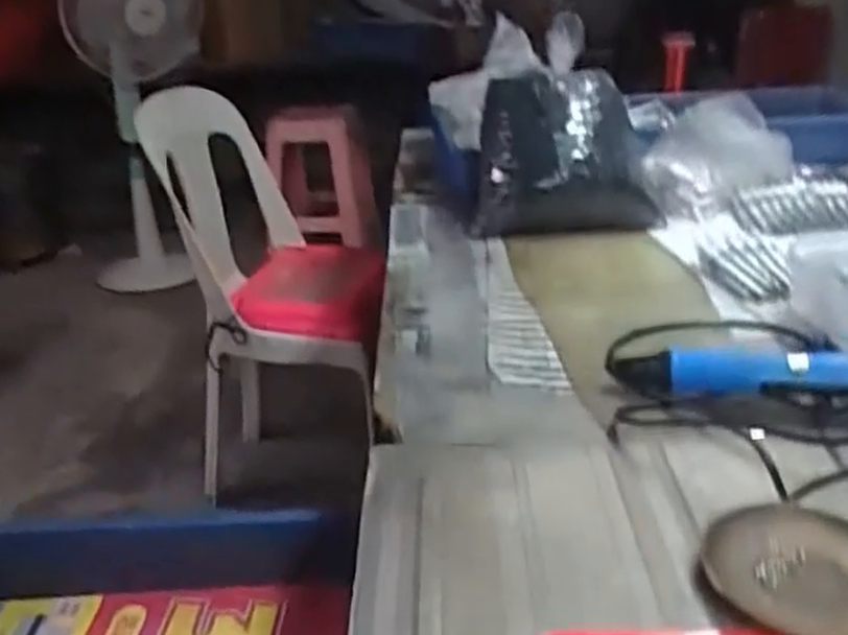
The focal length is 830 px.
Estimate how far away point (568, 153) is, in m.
1.039
